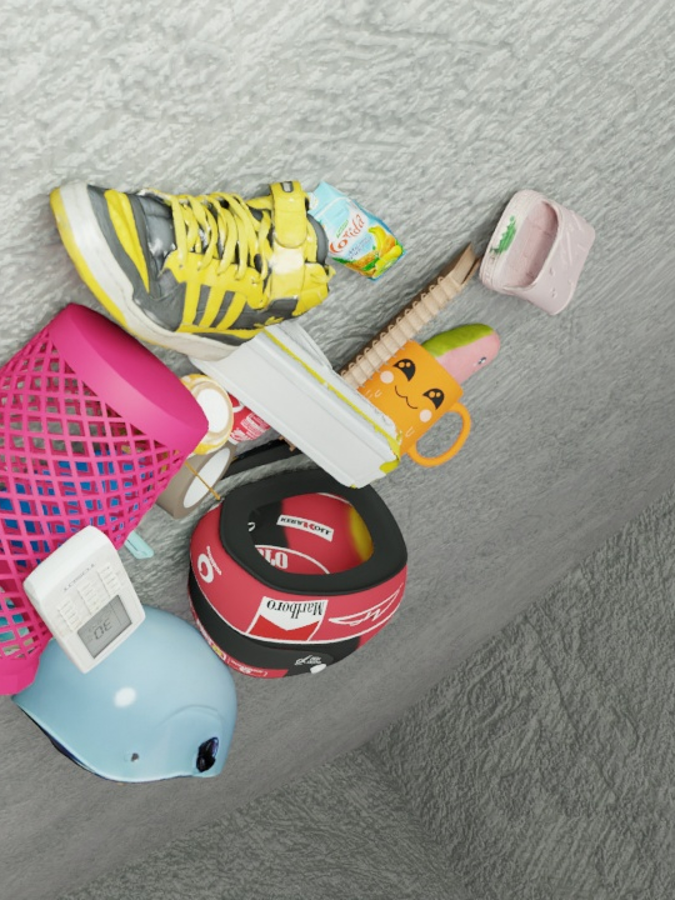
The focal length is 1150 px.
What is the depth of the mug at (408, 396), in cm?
108.2
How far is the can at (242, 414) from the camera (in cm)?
97.4
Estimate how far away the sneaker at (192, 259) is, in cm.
72.9
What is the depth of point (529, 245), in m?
1.034
